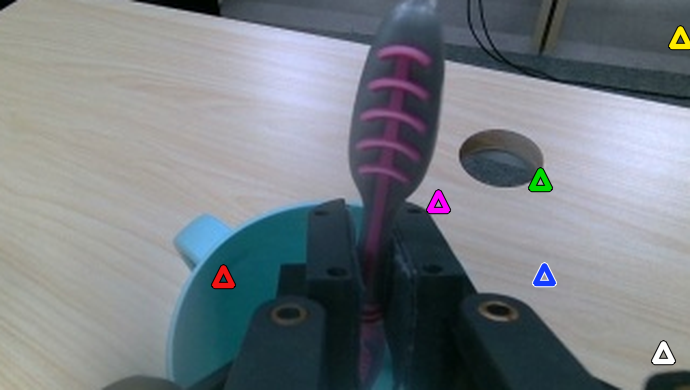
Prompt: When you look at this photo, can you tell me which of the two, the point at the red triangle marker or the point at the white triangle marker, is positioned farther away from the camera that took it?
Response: the point at the white triangle marker

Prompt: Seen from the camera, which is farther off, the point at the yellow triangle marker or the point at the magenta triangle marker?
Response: the point at the yellow triangle marker

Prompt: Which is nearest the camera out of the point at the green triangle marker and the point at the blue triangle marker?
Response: the point at the blue triangle marker

